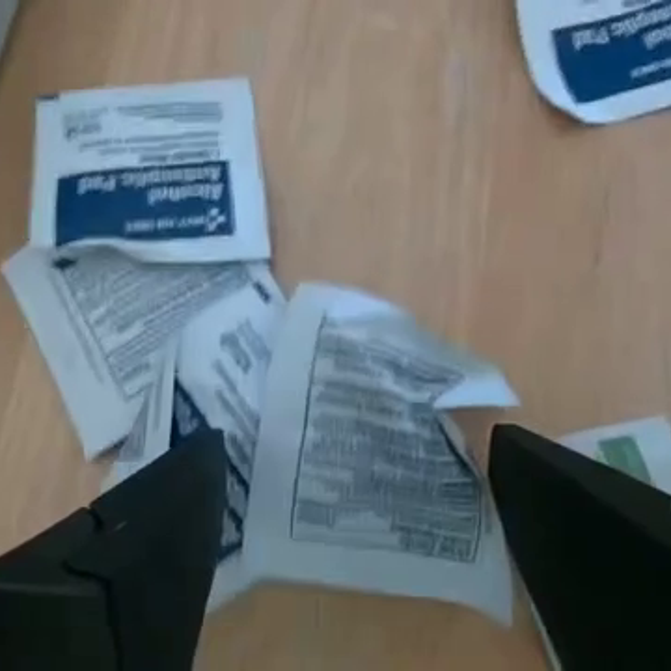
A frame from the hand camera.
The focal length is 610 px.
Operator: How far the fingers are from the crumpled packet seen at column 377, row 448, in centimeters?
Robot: ~0.6 cm.
